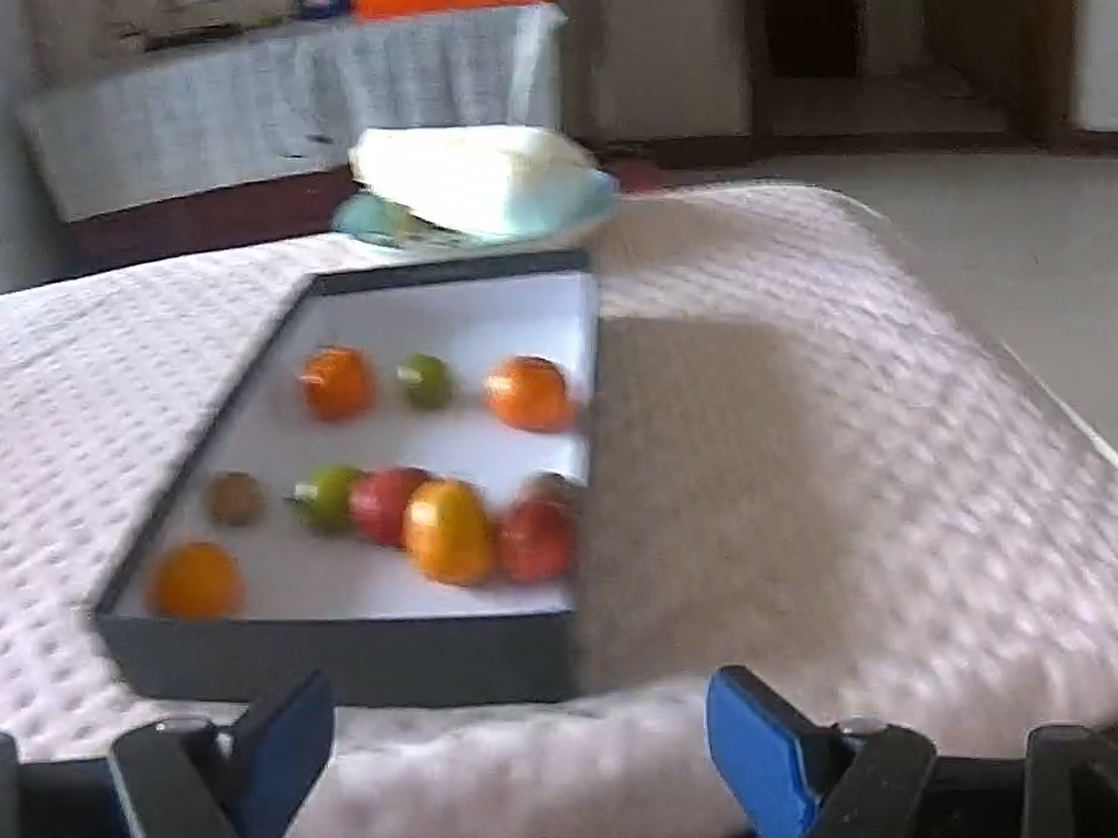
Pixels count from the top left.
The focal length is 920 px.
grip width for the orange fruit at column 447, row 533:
3.3 centimetres
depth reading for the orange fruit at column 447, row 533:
33.0 centimetres
